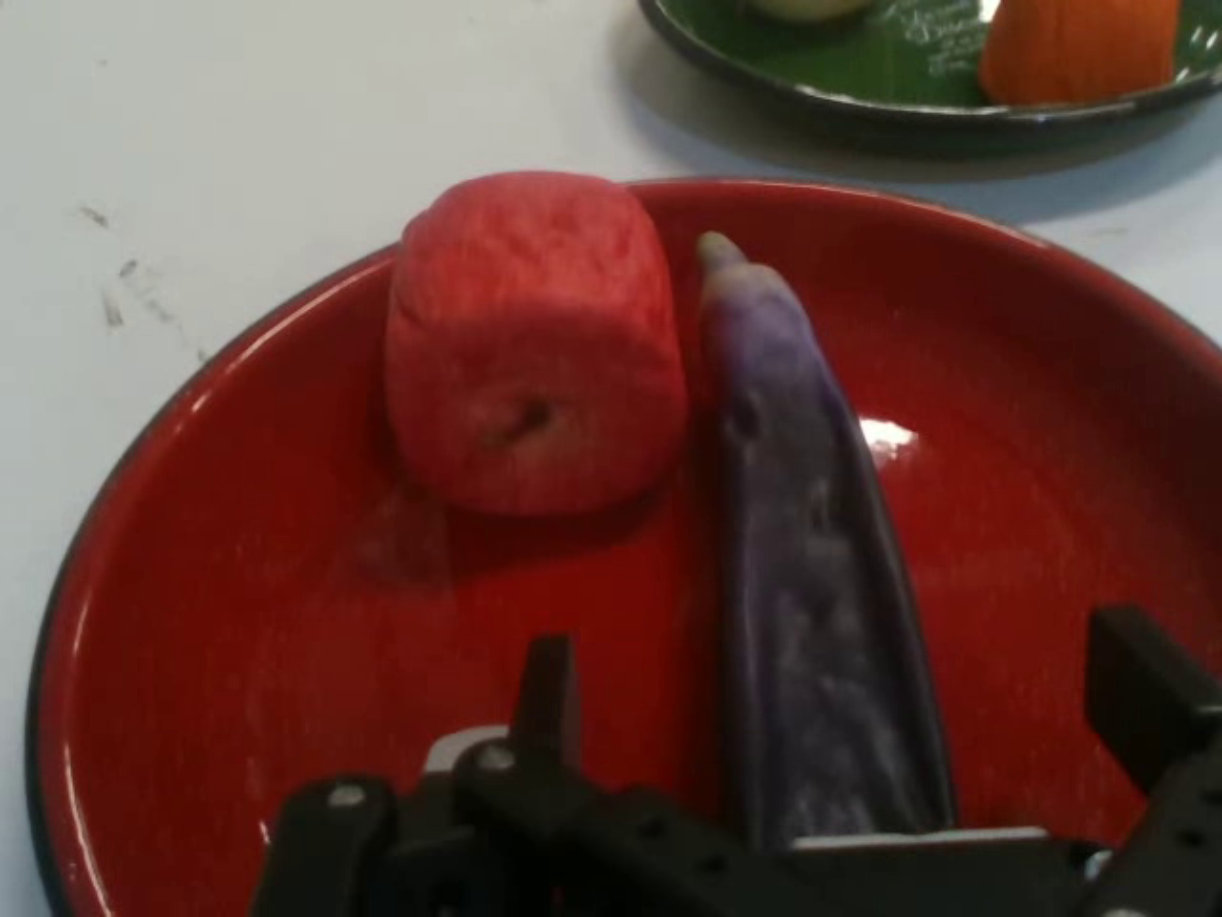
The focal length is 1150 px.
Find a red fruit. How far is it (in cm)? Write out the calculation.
Pixel: (537, 392)
Edges: (509, 175), (551, 513)
Apparent size = √((551 − 509)² + (513 − 175)²) = 341 px
Actual size ≈ 7.4 cm
Depth = focal length × actual size ÷ apparent size = 1150 × 7.4 ÷ 341 = 25.0 cm
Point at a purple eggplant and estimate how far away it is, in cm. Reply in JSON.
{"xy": [833, 721], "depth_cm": 18.7}
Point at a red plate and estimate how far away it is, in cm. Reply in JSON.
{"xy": [273, 619], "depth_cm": 24.3}
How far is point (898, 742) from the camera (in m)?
0.183
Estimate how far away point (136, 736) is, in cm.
20.8
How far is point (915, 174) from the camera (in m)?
0.360
